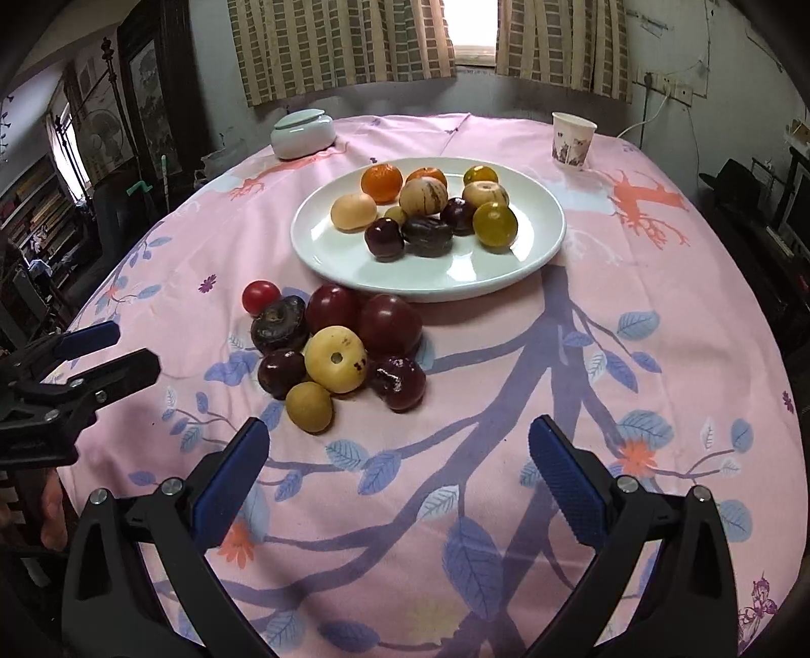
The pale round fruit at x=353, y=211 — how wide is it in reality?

47 mm

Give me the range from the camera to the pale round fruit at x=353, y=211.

281 mm

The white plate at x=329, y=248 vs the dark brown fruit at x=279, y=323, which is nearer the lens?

The dark brown fruit

